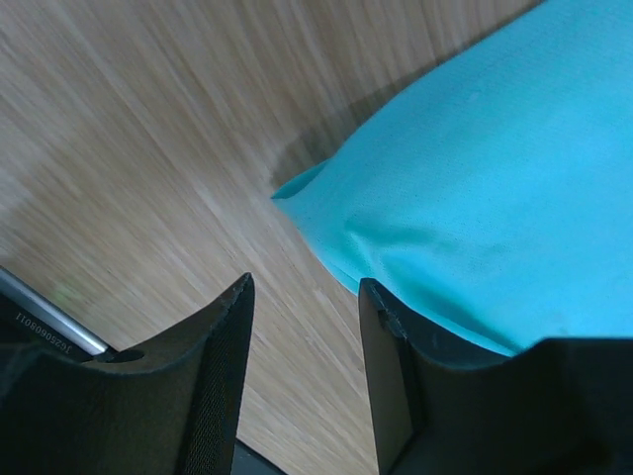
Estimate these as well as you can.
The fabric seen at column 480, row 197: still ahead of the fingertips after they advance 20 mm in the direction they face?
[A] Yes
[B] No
[A] Yes
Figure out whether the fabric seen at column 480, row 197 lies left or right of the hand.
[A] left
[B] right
[B] right
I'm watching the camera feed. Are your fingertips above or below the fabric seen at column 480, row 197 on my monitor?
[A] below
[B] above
[A] below
